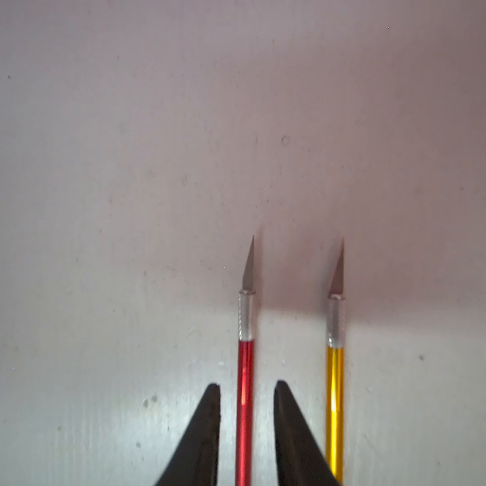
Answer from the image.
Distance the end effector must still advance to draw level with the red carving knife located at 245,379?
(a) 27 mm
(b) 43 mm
a
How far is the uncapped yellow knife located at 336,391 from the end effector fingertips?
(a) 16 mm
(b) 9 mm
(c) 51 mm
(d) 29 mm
c
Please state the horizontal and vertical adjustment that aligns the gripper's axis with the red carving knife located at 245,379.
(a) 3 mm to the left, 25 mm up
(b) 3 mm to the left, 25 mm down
b
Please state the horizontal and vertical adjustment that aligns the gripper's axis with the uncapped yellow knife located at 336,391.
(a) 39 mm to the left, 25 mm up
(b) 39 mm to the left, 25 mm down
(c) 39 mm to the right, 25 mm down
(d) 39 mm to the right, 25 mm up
c
